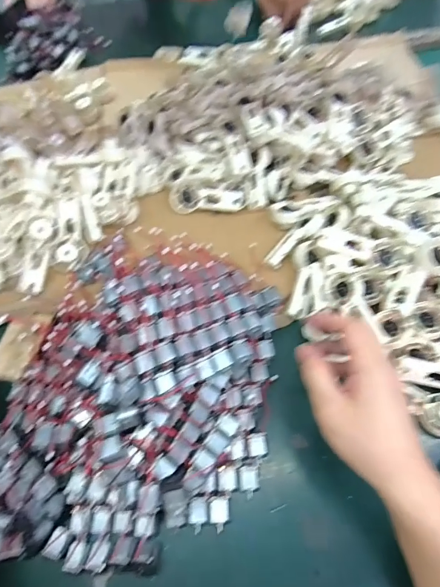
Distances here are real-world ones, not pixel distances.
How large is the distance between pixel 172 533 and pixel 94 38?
0.932 m

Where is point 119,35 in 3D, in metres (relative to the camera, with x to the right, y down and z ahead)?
(-0.258, -0.660, 0.968)

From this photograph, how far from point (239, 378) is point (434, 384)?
0.196 meters

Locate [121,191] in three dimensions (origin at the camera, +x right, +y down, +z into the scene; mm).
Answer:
(-128, -133, 491)

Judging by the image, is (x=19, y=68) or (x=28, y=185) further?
(x=19, y=68)

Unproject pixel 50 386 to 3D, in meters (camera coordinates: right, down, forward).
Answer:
(-0.181, 0.099, 0.404)

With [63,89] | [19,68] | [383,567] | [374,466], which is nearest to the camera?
[374,466]

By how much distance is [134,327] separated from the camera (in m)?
0.366

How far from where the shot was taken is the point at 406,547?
10.94 inches

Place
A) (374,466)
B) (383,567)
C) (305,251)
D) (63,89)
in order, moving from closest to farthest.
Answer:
(374,466), (383,567), (305,251), (63,89)

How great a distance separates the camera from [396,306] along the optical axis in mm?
395

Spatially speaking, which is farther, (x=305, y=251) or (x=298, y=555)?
(x=305, y=251)

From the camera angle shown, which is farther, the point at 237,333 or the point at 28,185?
the point at 28,185

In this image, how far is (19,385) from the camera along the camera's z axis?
16.15 inches

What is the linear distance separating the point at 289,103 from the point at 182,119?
152 millimetres

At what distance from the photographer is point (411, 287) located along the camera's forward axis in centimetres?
39.8

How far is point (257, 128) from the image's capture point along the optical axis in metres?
0.479

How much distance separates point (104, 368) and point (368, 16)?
0.894 metres

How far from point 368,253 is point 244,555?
0.324 metres

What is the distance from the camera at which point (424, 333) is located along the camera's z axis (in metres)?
0.391

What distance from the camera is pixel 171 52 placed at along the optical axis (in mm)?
753

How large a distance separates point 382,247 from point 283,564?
330mm

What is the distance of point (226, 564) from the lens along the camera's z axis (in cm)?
33.5
